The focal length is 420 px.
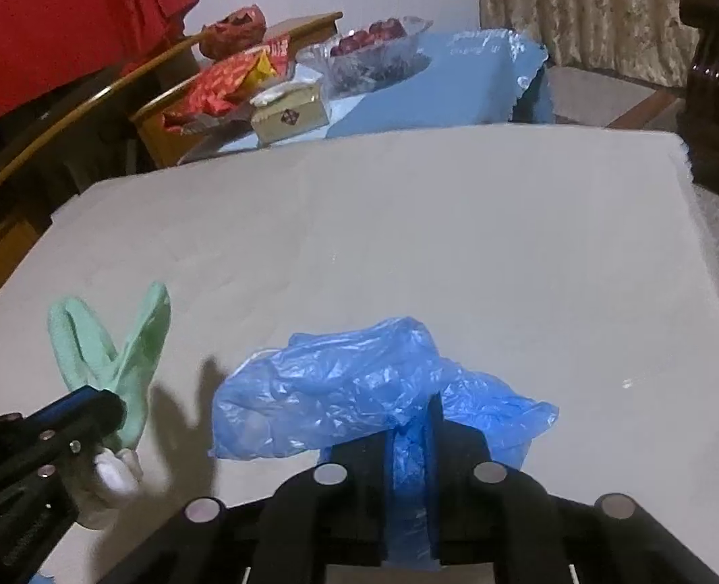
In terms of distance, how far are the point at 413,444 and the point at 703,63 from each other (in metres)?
1.32

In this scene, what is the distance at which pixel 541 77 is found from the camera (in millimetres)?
843

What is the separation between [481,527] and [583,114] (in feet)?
5.82

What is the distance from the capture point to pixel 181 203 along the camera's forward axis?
0.59m

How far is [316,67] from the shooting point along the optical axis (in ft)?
2.23

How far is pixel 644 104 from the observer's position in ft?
4.41

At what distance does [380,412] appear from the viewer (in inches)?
3.98

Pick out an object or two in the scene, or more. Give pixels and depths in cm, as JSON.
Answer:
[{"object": "blue cloth", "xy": [440, 77], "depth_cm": 64.4}, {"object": "crumpled blue plastic bag", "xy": [366, 388], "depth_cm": 10.5}]

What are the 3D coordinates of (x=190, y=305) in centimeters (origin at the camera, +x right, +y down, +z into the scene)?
(-17.3, 1.4, 39.9)

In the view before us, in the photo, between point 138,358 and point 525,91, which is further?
point 525,91

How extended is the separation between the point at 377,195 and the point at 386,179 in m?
0.03

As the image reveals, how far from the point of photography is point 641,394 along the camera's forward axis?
19.8 centimetres

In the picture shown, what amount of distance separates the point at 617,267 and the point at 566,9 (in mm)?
2162

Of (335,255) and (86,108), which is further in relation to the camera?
(86,108)

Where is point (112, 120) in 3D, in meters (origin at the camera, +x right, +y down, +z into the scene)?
(-0.923, -0.612, 1.228)

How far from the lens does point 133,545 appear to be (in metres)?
0.23

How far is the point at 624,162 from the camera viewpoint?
34.6 centimetres

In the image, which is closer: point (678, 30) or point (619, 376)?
point (619, 376)
